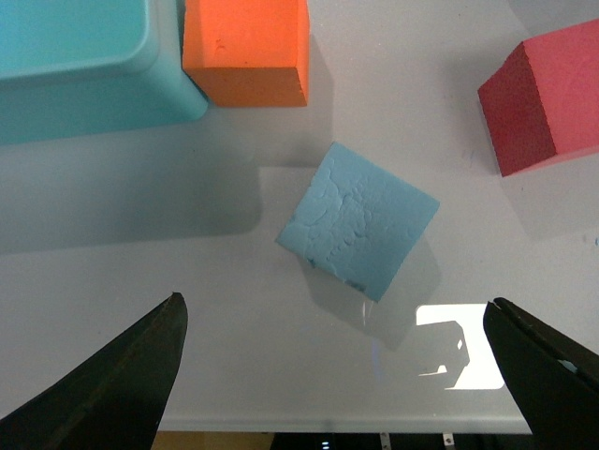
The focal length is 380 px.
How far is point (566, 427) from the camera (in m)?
0.075
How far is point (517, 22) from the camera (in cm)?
24.3
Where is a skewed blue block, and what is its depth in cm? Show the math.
Location: (358, 225)
Edge pixels: (306, 192), (408, 252)
Span in the image = sqrt((408 - 306)^2 + (252 - 192)^2) = 118 px
Physical span ≈ 5.8 cm
Distance from the camera = focal length * physical span / span in the image = 380 * 5.8 / 118 = 18.7 cm
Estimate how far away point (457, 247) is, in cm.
23.9
